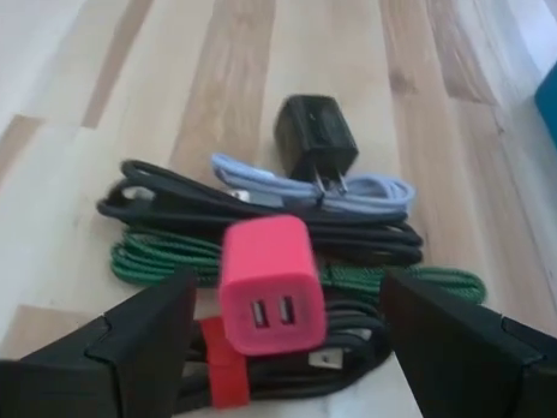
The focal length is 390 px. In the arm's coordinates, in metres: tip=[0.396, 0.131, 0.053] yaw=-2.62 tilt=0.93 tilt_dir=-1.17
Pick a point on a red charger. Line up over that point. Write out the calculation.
Red charger: pixel (269, 285)
Going straight down, the gripper lands at: (278, 301)
Offset right in the image: about -0.003 m
Offset up in the image: about 0.004 m
Image right, in the arm's axes = (cos(yaw), sin(yaw)) = (cos(-2.62), sin(-2.62)) = (-0.867, -0.498)
Image up, in the arm's axes = (-sin(yaw), cos(yaw)) = (0.498, -0.867)
Move = offset right * image right + offset up * image up = -0.003 * (-0.867, -0.498) + 0.004 * (0.498, -0.867) = (0.005, -0.002) m
Target = tip + move = (0.396, 0.131) + (0.005, -0.002) = (0.401, 0.129) m
Distance to move = sqrt(0.005^2 + (-0.002)^2) = 0.005 m
Lined up before the move (within 0.02 m)? 0.005 < 0.02, so yes
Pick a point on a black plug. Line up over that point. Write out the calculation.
Black plug: pixel (315, 138)
Going straight down, the gripper lands at: (278, 301)
Offset right in the image: about 0.026 m
Offset up in the image: about 0.093 m
Image right, in the arm's axes = (cos(yaw), sin(yaw)) = (cos(-2.62), sin(-2.62)) = (-0.867, -0.498)
Image up, in the arm's axes = (-sin(yaw), cos(yaw)) = (0.498, -0.867)
Move = offset right * image right + offset up * image up = 0.026 * (-0.867, -0.498) + 0.093 * (0.498, -0.867) = (0.024, -0.094) m
Target = tip + move = (0.396, 0.131) + (0.024, -0.094) = (0.420, 0.037) m
Distance to move = sqrt(0.024^2 + (-0.094)^2) = 0.097 m
Lined up before the move (within 0.02 m)? 0.097 >= 0.02, so no
